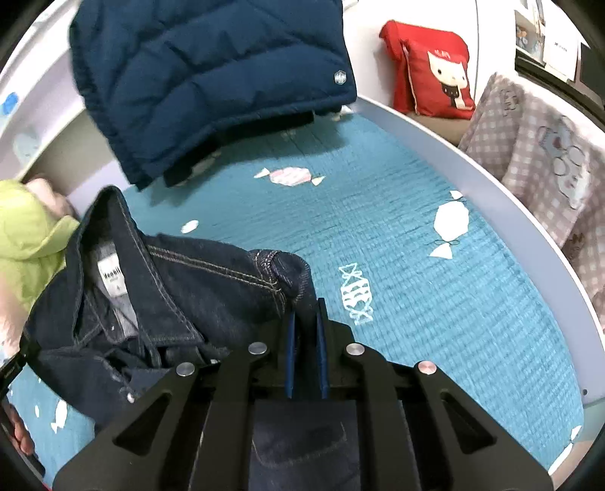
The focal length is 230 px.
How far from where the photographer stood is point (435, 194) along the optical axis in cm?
41.0

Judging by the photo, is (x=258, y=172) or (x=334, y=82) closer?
(x=334, y=82)

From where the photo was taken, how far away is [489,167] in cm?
32.9

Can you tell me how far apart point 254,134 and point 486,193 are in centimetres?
56.1

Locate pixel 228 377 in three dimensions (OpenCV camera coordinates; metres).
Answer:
(-0.024, 0.043, 0.064)

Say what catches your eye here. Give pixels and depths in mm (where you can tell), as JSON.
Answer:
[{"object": "red cushion", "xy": [435, 68], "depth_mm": 552}, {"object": "white bed rail", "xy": [473, 159]}, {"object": "grey checked blanket", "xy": [541, 159]}]

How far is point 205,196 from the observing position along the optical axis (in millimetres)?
549

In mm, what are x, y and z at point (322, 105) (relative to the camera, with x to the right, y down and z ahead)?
(41, -280, 404)

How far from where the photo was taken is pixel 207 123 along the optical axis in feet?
1.418

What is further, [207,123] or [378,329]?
[207,123]

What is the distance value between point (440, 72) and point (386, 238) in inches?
29.21

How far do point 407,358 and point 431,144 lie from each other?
17.08 inches

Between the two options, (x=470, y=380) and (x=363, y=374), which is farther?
(x=470, y=380)

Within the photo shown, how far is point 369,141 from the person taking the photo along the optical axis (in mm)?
559

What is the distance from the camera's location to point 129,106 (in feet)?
0.973

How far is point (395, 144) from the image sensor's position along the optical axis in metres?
0.533

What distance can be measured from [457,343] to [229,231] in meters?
0.444

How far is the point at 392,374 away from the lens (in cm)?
6.8
